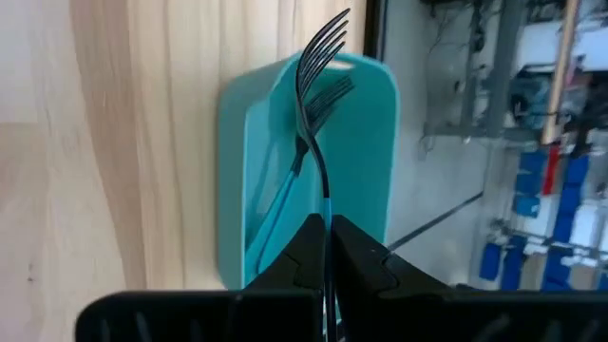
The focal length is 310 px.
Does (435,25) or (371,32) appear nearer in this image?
(371,32)

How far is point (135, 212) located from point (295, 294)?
0.20 meters

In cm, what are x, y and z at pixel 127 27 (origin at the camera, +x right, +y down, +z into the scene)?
(-10.2, -8.5, 17.8)

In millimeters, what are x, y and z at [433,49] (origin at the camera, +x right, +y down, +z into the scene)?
(987, -920, 2285)

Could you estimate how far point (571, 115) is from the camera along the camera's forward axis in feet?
6.82

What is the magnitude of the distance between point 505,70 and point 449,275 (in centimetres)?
246.3

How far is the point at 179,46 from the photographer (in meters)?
0.20

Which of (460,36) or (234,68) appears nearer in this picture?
(234,68)

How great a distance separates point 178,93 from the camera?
206 millimetres

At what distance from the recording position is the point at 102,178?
181 millimetres

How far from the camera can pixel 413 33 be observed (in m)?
2.03

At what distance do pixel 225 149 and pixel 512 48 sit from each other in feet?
8.12

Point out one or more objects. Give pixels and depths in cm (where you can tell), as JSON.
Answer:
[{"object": "blue handle", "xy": [328, 211]}, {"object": "teal plastic tray", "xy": [375, 171], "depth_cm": 28.3}]

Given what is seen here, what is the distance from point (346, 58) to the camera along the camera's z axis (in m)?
0.21

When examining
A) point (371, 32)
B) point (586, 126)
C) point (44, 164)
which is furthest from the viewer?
point (586, 126)

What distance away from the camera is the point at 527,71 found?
6.966 ft

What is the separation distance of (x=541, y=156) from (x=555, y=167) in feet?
0.64

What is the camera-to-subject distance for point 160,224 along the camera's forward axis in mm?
211
